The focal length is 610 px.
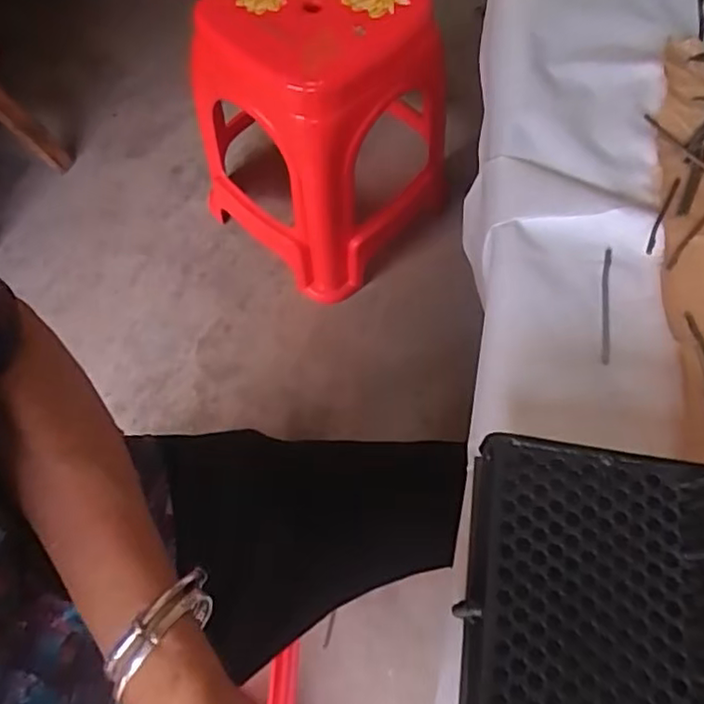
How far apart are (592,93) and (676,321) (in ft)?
0.80

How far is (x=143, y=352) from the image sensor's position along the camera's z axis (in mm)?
1105

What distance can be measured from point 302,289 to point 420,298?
21.9 centimetres

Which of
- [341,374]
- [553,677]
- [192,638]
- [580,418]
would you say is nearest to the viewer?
[192,638]

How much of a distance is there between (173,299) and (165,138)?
40.5cm

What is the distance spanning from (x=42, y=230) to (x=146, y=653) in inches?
47.59

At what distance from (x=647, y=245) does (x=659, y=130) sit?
0.13m

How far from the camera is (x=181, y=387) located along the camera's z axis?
108.7 centimetres

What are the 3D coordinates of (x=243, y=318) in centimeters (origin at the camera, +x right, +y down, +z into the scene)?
(-21.1, -7.0, 116.7)

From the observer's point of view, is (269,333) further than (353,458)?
Yes

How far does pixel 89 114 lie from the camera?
1.48 meters

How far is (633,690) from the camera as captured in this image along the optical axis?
1.084 feet

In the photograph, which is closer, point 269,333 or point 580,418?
point 580,418

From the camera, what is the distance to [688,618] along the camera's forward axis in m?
0.34

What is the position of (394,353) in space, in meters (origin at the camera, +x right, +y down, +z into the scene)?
(0.073, -0.003, 1.096)

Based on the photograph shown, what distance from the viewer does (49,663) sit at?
1.165ft

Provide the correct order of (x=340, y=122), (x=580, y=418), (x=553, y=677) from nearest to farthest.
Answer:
(x=553, y=677) < (x=580, y=418) < (x=340, y=122)

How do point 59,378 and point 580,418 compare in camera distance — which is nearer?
point 59,378

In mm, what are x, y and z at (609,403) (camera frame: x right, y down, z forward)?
(189, 35, 468)

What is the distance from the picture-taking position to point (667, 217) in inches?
19.84

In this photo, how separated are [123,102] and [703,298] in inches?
53.80

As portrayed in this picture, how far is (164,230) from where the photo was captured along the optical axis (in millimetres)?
1245

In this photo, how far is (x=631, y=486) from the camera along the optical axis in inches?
14.33
